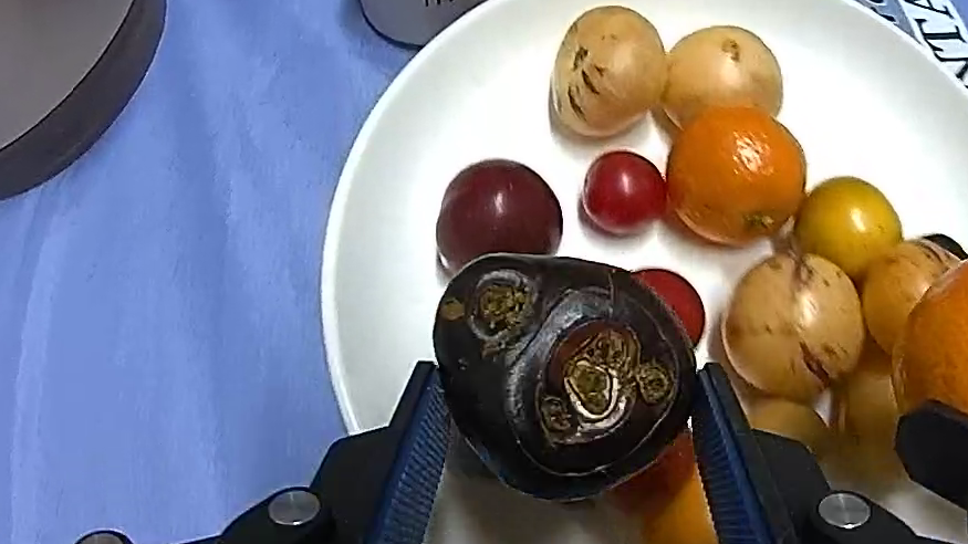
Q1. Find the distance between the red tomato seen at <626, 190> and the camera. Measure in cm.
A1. Approximately 22.0 centimetres.

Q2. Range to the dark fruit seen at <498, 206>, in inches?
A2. Approximately 7.8 inches.

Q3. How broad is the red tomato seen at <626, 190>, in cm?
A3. Approximately 2.8 centimetres.

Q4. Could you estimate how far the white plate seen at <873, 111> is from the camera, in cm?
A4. Approximately 26.3 centimetres.

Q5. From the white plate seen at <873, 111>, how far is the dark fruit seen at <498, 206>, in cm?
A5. Approximately 16.6 centimetres.

